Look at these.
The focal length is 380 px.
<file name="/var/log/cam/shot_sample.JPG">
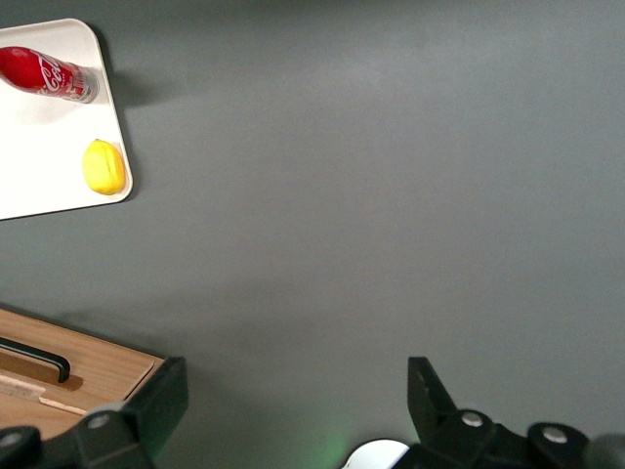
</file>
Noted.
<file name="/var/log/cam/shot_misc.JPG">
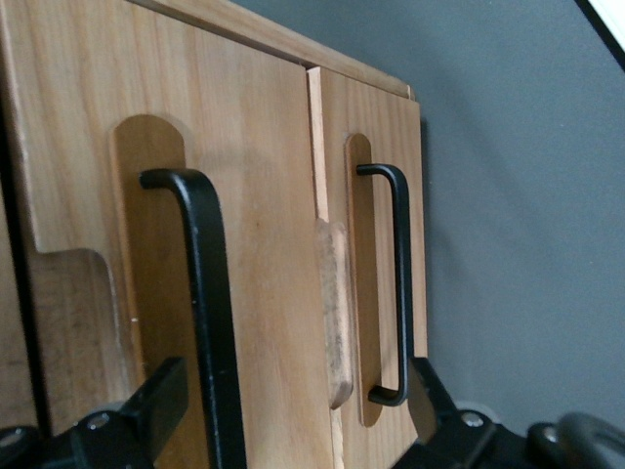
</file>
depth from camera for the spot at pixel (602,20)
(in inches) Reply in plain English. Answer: About 10.4 inches from the camera.
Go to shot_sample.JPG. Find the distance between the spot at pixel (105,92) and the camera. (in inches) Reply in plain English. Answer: The spot at pixel (105,92) sits about 22.2 inches away.
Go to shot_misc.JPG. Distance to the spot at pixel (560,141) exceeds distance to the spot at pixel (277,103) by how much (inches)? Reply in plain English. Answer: 3.7 inches behind.
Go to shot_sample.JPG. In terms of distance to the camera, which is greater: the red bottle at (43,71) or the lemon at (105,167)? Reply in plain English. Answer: The lemon is the more distant one.
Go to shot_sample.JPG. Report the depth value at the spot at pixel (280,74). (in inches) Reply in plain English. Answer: It's about 22.1 inches away.
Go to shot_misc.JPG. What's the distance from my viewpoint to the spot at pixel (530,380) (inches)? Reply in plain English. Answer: That's 12.9 inches.
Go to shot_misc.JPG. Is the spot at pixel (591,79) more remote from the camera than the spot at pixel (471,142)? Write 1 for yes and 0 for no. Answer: 0
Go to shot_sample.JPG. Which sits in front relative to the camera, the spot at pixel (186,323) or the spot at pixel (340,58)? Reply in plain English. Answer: The closer one is the spot at pixel (340,58).
